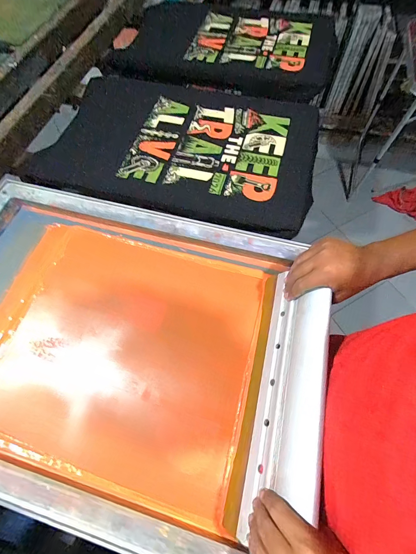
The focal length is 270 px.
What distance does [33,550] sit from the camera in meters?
0.349

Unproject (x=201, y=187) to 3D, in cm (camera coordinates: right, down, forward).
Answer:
(-1.4, -19.5, 59.6)

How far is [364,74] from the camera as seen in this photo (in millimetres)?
1711

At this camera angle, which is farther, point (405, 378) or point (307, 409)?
point (307, 409)

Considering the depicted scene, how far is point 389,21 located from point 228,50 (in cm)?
123.4

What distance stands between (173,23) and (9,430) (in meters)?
1.275

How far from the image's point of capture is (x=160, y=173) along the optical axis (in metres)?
0.620

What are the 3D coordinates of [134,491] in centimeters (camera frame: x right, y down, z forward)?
(-9.7, 28.4, 36.3)

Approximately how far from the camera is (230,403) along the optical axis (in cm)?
41.2

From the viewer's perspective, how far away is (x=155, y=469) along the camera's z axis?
0.380m

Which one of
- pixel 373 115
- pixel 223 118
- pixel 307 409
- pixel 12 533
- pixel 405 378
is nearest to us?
pixel 405 378

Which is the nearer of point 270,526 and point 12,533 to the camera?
point 270,526

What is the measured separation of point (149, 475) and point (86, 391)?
0.500ft

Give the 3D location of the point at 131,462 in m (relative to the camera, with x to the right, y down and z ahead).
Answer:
(-0.107, 0.260, 0.385)

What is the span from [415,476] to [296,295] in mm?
228

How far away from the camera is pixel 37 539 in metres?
0.358

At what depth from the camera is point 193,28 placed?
0.942 m

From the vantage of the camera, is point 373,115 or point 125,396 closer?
point 125,396

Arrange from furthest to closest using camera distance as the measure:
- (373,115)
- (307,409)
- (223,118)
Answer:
(373,115) > (223,118) > (307,409)

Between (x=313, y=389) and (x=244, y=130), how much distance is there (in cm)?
60.5

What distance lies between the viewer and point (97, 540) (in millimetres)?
326

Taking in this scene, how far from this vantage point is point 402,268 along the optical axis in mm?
365

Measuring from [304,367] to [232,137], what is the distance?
0.556 meters
